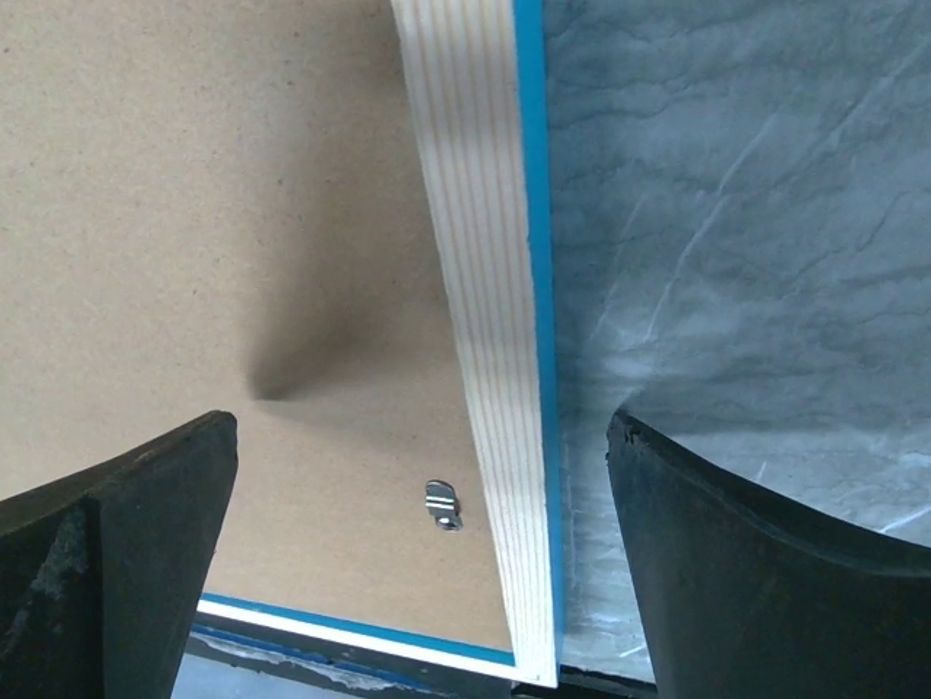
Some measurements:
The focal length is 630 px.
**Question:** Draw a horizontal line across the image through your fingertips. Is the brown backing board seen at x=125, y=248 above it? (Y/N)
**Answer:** Y.

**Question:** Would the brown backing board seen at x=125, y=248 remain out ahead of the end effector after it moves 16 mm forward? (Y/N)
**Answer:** Y.

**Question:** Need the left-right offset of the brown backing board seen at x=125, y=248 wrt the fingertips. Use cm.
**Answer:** From here, 6.6 cm left.

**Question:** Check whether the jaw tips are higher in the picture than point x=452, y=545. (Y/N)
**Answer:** Y.

